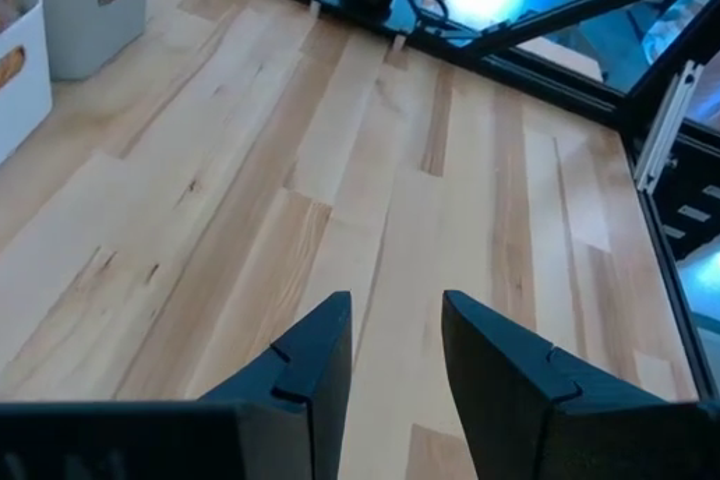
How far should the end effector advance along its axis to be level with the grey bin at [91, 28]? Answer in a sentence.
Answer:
The axial distance from the jaws to the grey bin is 27.3cm.
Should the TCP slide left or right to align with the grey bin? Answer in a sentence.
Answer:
With respect to the fingers, the grey bin is located on the left.
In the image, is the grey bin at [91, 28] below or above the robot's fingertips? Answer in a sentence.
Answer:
In the image, the grey bin at [91, 28] is above the robot's fingertips.
